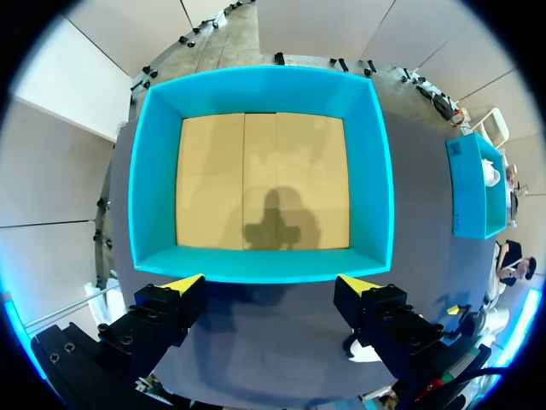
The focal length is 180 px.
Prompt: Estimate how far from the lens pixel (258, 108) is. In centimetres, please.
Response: 32.1

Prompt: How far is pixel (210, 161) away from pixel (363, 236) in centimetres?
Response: 32.0

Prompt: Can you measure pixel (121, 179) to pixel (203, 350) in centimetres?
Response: 49.3

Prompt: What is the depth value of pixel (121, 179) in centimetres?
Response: 34.1

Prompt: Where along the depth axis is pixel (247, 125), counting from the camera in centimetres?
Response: 33.8

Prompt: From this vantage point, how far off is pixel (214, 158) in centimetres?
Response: 33.8

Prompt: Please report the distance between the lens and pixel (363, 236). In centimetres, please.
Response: 28.7

